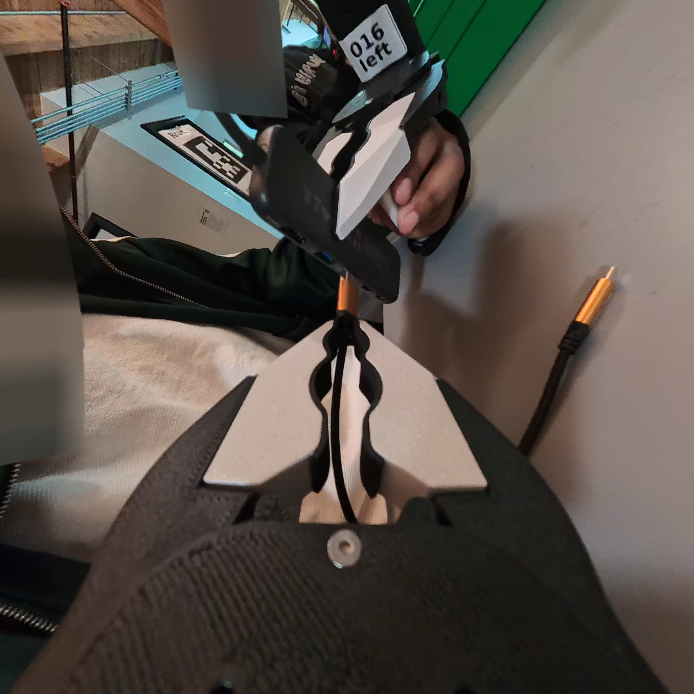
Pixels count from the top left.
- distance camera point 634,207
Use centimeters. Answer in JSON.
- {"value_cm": 13.4}
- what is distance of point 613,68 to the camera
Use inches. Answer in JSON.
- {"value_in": 7.1}
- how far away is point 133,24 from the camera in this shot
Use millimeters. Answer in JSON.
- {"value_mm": 3603}
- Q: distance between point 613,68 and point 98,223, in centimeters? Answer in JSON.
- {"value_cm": 142.4}
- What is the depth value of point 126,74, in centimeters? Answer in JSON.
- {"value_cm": 402.6}
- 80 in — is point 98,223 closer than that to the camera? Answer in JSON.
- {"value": true}
